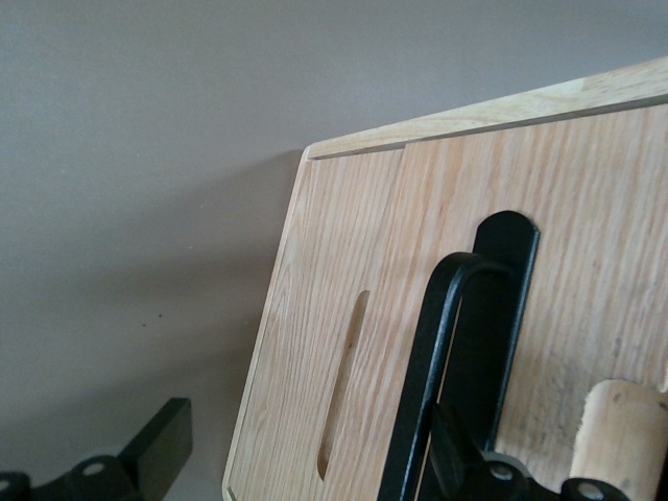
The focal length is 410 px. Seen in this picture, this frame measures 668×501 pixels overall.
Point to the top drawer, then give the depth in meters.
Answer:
(585, 240), 0.140 meters

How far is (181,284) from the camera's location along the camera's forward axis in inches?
13.38

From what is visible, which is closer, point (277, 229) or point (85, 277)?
point (85, 277)

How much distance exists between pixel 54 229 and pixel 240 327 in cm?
16.5

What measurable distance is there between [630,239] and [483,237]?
0.175 feet

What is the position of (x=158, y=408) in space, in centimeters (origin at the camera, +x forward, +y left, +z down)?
(34.4, 15.3, 13.0)

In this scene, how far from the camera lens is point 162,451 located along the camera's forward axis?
0.12 metres

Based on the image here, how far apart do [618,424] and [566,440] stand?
0.057 ft

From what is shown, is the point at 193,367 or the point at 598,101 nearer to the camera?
the point at 598,101

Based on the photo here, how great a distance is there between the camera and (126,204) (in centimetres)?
31.2

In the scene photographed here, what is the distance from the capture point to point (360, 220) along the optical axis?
0.874ft

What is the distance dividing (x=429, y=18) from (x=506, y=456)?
1.484 ft

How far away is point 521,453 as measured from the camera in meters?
0.14

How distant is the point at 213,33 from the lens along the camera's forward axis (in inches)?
12.88

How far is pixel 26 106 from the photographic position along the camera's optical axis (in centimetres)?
27.4

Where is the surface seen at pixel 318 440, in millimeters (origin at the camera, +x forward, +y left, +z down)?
(257, 12, 118)

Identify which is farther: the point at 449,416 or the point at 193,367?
the point at 193,367

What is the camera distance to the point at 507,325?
154 mm
